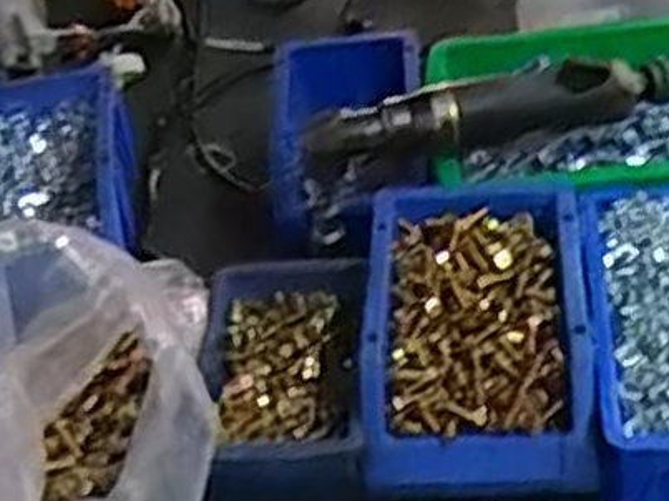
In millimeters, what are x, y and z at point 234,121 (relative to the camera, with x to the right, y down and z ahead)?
(-79, -103, 954)

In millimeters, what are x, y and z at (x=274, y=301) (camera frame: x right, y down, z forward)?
(-34, 29, 691)

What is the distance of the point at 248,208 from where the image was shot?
860 millimetres

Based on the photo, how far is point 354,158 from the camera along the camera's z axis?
2.302ft

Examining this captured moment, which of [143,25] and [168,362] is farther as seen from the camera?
[143,25]

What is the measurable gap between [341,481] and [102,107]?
359mm

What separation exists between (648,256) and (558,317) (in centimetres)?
7.3

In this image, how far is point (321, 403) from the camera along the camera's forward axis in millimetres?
632

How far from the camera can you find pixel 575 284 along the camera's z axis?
0.611m

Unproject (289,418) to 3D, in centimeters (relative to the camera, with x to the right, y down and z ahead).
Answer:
(-2.4, 8.9, 63.2)

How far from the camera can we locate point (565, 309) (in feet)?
1.953

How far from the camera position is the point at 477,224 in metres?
0.667

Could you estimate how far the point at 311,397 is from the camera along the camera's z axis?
0.641 m

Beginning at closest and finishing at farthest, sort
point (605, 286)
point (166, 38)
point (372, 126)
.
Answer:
point (605, 286), point (372, 126), point (166, 38)

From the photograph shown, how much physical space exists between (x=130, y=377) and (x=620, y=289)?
0.270m

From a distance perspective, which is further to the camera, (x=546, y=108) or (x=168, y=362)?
(x=546, y=108)

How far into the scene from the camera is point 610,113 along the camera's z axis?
0.754 m

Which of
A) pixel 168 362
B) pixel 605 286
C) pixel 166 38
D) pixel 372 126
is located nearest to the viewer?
pixel 168 362

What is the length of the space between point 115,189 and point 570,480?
0.344 m

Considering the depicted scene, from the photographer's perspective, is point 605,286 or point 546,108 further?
point 546,108

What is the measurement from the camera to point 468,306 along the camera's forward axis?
624 millimetres

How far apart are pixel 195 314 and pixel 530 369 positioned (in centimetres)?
17.7

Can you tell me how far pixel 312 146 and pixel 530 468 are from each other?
229mm
